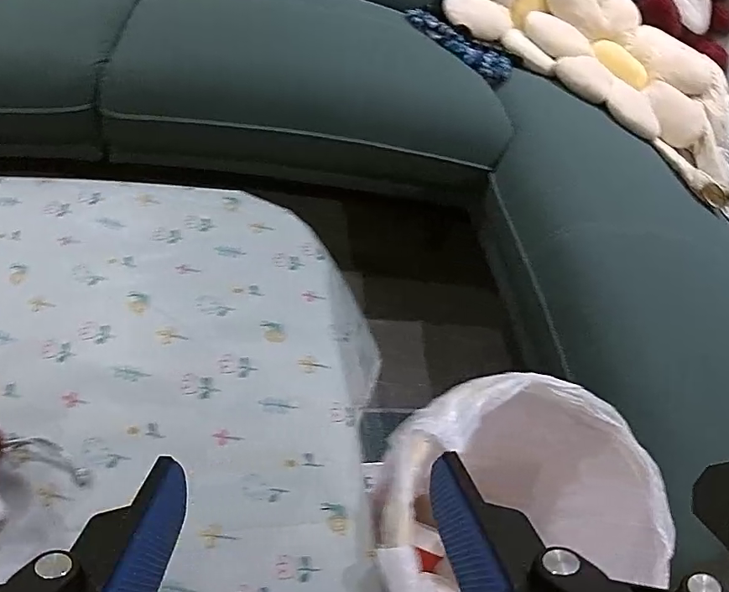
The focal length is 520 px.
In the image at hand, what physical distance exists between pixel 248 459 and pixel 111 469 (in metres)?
0.084

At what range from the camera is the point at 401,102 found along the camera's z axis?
0.820 metres

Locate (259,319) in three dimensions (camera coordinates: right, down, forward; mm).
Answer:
(-75, 16, 367)

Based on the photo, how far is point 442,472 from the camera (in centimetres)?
11.5

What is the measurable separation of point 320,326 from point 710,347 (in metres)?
0.632

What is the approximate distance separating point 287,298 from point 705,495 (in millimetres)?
318

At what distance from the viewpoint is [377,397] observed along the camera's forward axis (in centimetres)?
90.3

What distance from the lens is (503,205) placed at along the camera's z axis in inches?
34.00

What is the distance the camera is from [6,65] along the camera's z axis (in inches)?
23.39

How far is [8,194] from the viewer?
1.175 feet

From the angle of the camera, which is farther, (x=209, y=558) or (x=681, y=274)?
(x=681, y=274)

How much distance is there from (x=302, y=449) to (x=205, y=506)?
7.3 centimetres

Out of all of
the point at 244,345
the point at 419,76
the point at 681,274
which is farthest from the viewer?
the point at 419,76

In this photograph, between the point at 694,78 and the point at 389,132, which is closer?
the point at 389,132

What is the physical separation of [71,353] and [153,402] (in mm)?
66

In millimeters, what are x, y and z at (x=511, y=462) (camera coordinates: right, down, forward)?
(139, 152, 450)

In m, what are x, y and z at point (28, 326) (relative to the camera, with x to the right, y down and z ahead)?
(-0.226, 0.018, 0.296)

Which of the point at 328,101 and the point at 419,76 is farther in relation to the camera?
the point at 419,76

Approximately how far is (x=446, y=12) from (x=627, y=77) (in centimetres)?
49.0

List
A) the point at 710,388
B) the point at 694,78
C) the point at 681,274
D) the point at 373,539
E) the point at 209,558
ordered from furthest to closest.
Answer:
the point at 694,78 → the point at 681,274 → the point at 710,388 → the point at 373,539 → the point at 209,558

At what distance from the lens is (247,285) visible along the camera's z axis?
384 millimetres

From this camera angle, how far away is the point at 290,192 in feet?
3.774

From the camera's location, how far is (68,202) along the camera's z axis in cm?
37.5
